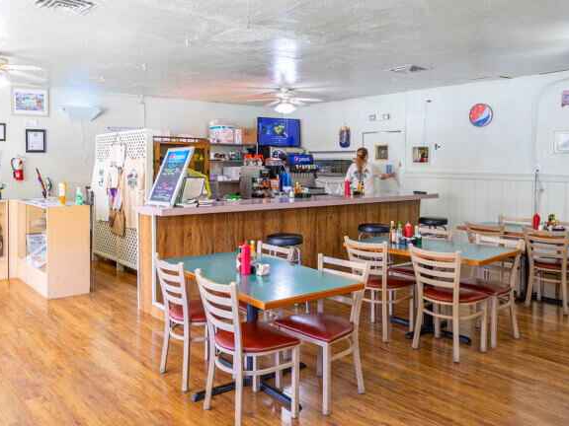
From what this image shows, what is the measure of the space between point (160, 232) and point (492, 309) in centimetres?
301

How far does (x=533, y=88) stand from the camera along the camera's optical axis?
7.36 m

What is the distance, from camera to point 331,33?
15.9 feet

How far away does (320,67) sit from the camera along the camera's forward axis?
6517mm

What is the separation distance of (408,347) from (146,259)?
259 cm

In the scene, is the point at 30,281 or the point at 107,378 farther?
the point at 30,281

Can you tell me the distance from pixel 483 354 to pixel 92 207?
6130 mm

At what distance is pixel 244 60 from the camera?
5.96m

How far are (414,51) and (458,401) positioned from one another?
13.2 ft

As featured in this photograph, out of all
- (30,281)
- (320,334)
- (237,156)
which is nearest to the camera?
(320,334)

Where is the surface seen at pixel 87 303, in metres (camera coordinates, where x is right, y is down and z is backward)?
(-2.22, 1.02, -5.32)

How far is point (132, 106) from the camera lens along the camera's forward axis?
28.8 feet

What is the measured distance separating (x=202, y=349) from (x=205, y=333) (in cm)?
38

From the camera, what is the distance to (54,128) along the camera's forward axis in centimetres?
794

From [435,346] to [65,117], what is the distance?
6.87 meters

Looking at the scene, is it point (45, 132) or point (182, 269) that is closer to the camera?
point (182, 269)

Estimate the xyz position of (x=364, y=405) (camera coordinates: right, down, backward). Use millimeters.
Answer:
(497, 1219, -3121)

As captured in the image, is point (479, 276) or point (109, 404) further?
point (479, 276)

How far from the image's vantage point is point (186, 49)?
5399mm

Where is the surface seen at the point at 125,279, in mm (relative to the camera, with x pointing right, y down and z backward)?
(-2164, 910, -6492)

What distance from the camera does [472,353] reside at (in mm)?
4094

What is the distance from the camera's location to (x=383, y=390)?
11.0 ft

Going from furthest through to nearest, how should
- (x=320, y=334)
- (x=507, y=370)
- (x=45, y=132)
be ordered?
1. (x=45, y=132)
2. (x=507, y=370)
3. (x=320, y=334)
